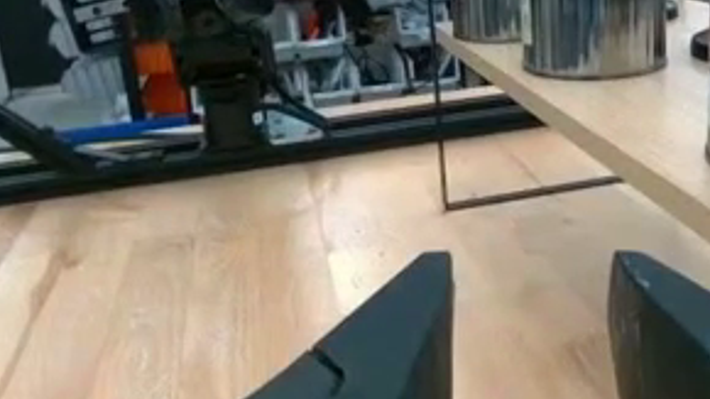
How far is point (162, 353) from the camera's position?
1.569 ft

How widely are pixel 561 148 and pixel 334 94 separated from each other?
5.724 feet

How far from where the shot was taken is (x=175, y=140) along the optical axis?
2.676 ft

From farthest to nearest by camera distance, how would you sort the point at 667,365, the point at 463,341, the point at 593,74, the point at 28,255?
the point at 28,255, the point at 463,341, the point at 593,74, the point at 667,365

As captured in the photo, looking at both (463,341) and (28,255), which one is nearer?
(463,341)

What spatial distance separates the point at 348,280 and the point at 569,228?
0.16 meters

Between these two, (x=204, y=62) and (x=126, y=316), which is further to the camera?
(x=204, y=62)

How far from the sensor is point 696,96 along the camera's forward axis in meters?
0.34

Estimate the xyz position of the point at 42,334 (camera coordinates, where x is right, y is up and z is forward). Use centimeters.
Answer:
(-18.8, -8.1, 51.8)

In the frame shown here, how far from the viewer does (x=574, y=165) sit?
2.237 feet

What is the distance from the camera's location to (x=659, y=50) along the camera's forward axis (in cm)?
38.9

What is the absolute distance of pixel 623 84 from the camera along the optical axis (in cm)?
36.9

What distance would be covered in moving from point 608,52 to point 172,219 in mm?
410

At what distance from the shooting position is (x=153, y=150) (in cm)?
78.7

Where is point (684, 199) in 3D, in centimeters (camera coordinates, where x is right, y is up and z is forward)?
(10.4, 0.0, 24.1)

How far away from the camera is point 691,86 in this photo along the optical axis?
35.2 cm

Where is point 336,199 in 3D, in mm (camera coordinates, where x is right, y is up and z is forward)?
(-13, 1, 672)

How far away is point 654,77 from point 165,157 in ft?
1.62

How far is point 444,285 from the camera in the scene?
0.09 metres

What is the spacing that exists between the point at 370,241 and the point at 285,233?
0.228ft

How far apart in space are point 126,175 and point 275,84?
15.7cm

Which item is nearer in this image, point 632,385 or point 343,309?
point 632,385

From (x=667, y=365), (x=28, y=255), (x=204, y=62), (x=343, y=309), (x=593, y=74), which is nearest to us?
(x=667, y=365)
